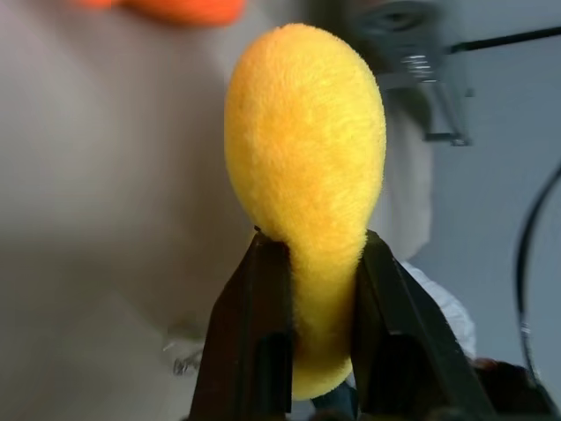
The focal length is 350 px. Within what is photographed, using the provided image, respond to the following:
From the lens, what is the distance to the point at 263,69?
0.067 metres

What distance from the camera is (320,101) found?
0.066 metres

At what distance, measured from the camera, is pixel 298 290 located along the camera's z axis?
72 mm

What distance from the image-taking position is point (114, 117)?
100 mm

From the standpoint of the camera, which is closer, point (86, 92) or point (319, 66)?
point (319, 66)

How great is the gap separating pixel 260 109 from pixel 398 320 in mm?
47

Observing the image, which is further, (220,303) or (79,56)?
(79,56)

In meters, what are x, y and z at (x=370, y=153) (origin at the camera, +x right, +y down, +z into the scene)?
(0.018, -0.012, 0.071)

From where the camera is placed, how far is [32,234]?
8.3 cm

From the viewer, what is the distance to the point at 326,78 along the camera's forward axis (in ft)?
0.221

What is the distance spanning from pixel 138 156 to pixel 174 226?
0.024 m

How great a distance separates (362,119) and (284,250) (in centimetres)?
3.1

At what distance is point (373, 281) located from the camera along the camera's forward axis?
0.067 meters

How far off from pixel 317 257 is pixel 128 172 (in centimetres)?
6.6

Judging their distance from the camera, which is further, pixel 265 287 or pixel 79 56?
pixel 79 56

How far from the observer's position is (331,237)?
0.222ft

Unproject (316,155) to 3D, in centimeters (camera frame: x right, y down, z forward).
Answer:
(0.7, -1.0, 6.6)

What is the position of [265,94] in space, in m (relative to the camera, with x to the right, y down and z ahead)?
(-0.003, -0.022, 0.066)

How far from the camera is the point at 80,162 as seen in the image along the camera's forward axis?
3.65 inches

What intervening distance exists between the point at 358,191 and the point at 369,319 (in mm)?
25
